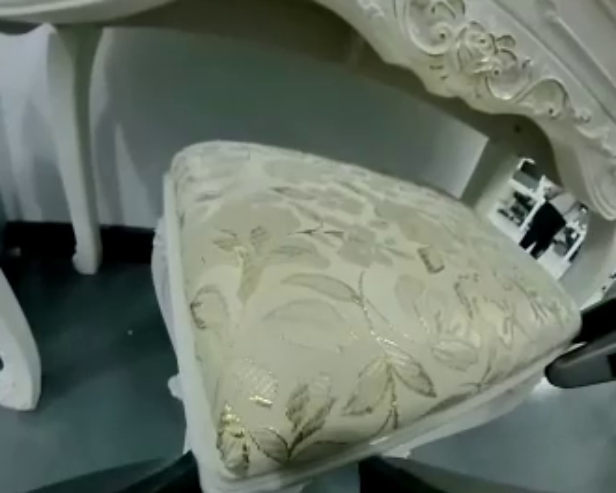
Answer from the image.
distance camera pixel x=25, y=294 47.1 cm
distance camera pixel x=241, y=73 53.3 cm
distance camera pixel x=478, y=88 21.9 cm
